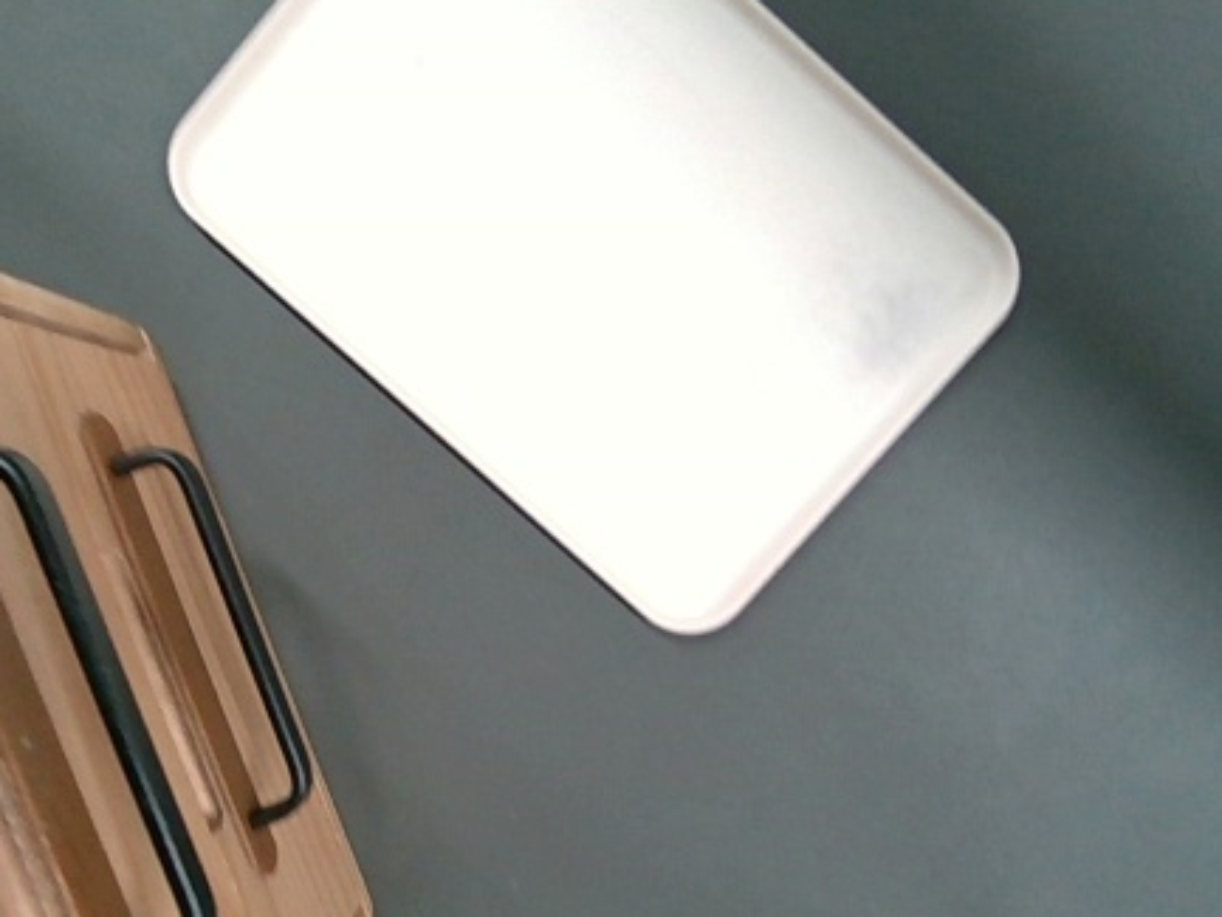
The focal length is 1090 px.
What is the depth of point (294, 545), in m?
0.584
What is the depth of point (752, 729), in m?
0.588
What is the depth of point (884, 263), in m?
0.558
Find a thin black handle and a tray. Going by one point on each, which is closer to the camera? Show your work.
Thin black handle: at (1, 464), depth ≈ 30.6 cm
Tray: at (523, 153), depth ≈ 55.7 cm
Comparison: 30.6 < 55.7
Answer: thin black handle
